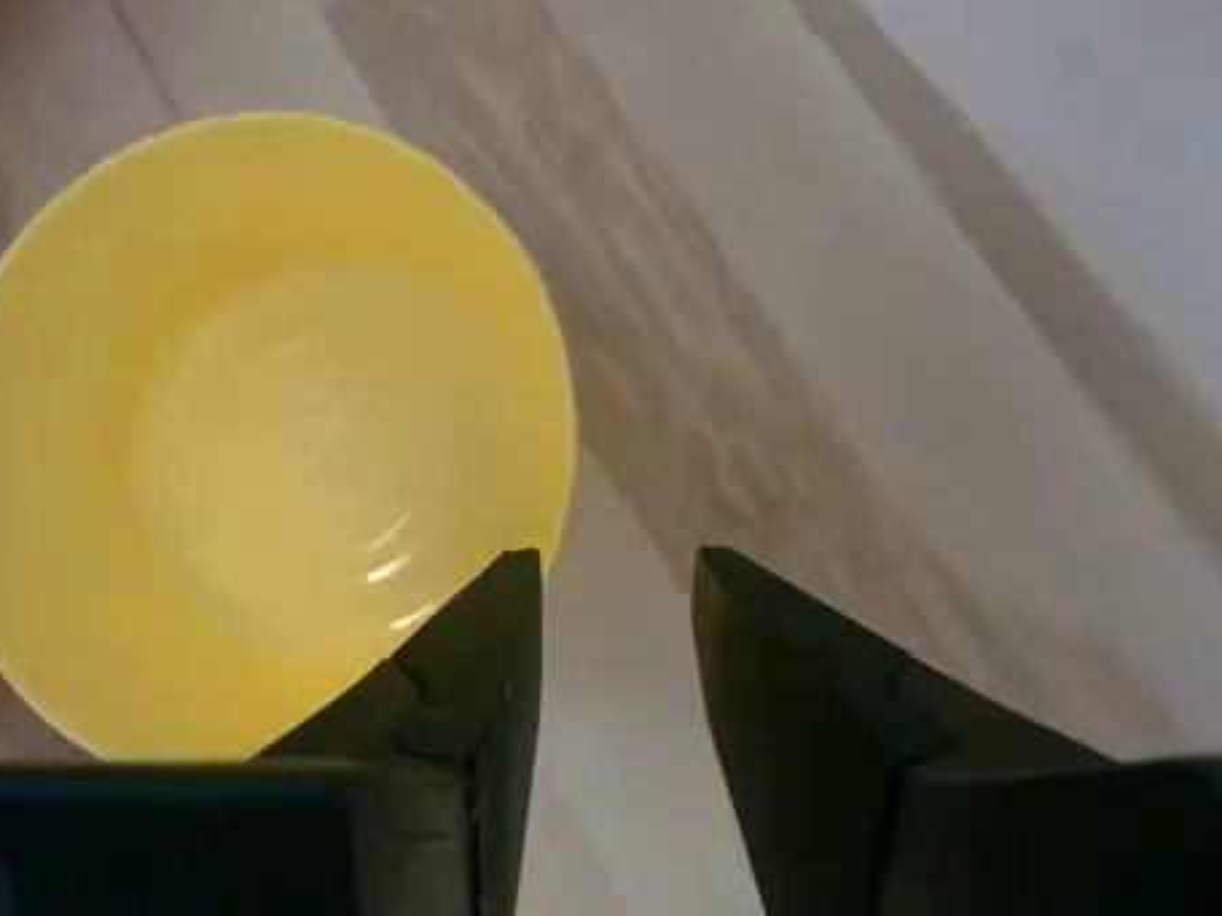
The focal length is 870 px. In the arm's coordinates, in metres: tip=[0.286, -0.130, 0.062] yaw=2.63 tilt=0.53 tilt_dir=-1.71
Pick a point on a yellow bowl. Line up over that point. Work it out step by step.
Yellow bowl: pixel (256, 431)
Where the gripper would land: (671, 580)
Gap right in the image: about -0.080 m
Gap up in the image: about 0.031 m
Image right, in the arm's axes = (cos(yaw), sin(yaw)) = (cos(2.63), sin(2.63)) = (-0.872, 0.490)
Image up, in the arm's axes = (-sin(yaw), cos(yaw)) = (-0.490, -0.872)
Move = gap right * image right + gap up * image up = -0.080 * (-0.872, 0.490) + 0.031 * (-0.490, -0.872) = (0.055, -0.066) m
New position = tip + move = (0.286, -0.130) + (0.055, -0.066) = (0.341, -0.196) m
Distance to move = sqrt(0.055^2 + (-0.066)^2) = 0.086 m
Already lined up (within 0.02 m)? 0.086 >= 0.02, so no
